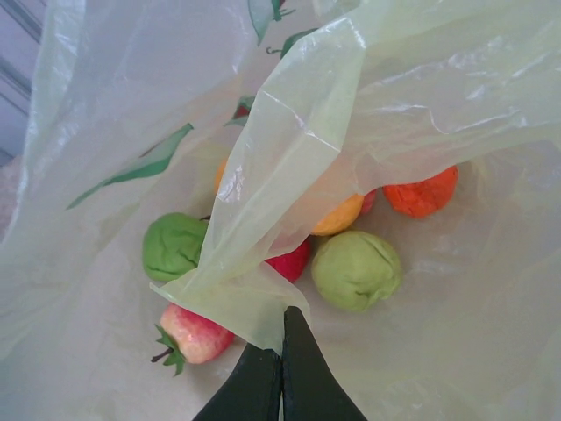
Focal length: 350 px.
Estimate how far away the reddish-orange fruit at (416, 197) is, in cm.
26.5
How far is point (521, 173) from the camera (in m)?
0.299
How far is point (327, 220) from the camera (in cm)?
25.5
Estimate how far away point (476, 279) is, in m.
0.273
